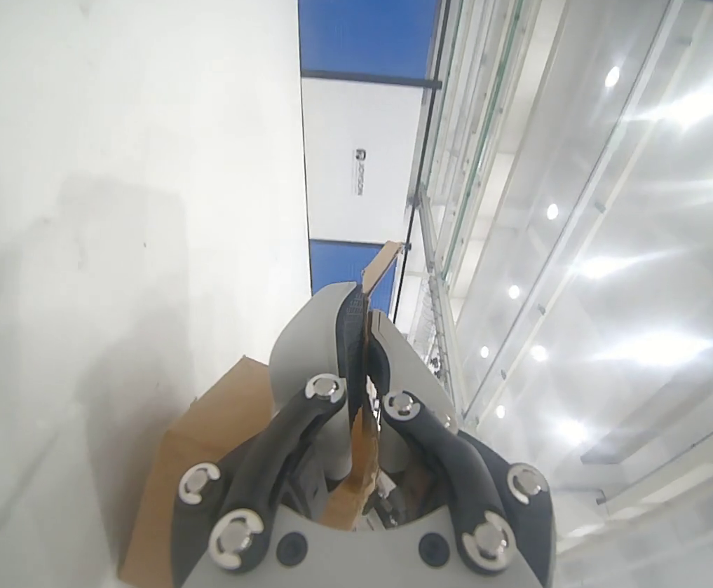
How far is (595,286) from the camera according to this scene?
173.89 inches

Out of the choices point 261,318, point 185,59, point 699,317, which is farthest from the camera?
point 699,317

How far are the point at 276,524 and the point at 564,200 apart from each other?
5.35 m

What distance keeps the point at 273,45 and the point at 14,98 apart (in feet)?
0.99

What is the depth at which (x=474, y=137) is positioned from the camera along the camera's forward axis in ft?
17.17

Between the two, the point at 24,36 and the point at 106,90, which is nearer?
the point at 24,36

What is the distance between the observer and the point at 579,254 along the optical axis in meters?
4.32

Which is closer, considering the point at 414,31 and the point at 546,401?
the point at 414,31

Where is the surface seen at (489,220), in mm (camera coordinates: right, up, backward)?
(2296, 1268, -5768)

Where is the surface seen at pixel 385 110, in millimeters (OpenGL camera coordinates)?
(228, 1449, -2710)

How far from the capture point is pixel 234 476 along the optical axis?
0.07 meters

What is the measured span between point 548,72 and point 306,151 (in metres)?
3.51

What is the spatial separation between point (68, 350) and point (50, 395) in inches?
0.61

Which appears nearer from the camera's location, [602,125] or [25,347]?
[25,347]

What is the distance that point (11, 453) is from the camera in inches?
3.47

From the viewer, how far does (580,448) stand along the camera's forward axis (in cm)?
530.8

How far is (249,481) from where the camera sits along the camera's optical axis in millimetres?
70

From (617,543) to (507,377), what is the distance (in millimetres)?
3244

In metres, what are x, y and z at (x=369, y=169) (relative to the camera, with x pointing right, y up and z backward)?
(0.119, 1.093, -3.010)

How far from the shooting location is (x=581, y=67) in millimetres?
3800

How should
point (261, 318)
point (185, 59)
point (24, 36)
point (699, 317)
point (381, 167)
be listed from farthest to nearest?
point (699, 317), point (381, 167), point (261, 318), point (185, 59), point (24, 36)

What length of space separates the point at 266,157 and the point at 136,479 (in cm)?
29.5

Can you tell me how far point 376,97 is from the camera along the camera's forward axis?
266.1 cm
